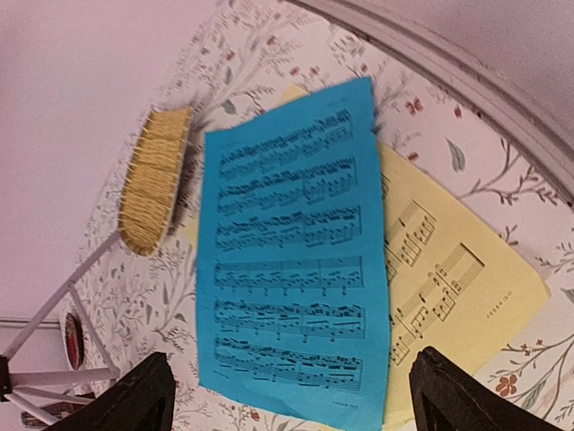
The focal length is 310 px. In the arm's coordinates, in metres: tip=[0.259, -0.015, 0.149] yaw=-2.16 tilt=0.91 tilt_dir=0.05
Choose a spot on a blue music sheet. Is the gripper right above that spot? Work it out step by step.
Blue music sheet: at (293, 331)
Where the gripper would land: (406, 322)
Offset right in the picture ≈ -0.097 m
Offset up in the picture ≈ -0.008 m
Picture right, in the arm's axes = (cos(yaw), sin(yaw)) = (cos(-2.16), sin(-2.16)) = (-0.556, -0.831)
Picture up, in the arm's axes = (-sin(yaw), cos(yaw)) = (0.831, -0.556)
Move = offset right × picture right + offset up × picture up = -0.097 × (-0.556, -0.831) + (-0.008) × (0.831, -0.556) = (0.047, 0.085) m
Target = tip + move = (0.259, -0.015) + (0.047, 0.085) = (0.306, 0.070) m
Length of the move = √(0.047² + 0.085²) = 0.097 m
Lined up (within 0.02 m)? 0.097 ≥ 0.02, so no
